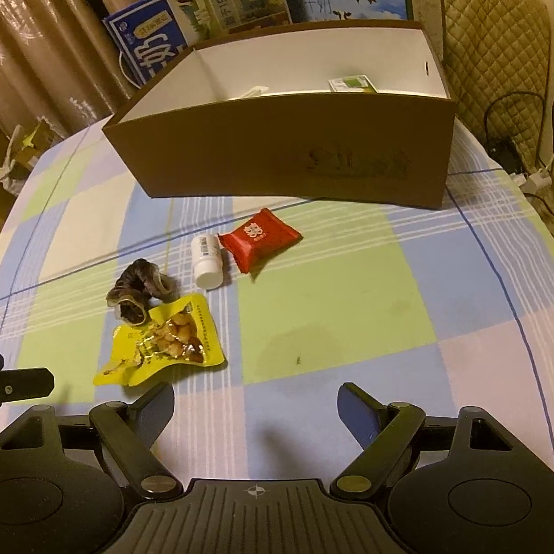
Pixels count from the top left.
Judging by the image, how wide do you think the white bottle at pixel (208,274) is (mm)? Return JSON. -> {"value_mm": 26}
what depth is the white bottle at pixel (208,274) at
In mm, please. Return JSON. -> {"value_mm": 284}
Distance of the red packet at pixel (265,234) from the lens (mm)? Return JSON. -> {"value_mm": 290}
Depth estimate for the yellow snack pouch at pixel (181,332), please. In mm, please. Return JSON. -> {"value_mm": 268}
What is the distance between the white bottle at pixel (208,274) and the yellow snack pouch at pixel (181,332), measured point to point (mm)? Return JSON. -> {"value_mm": 55}
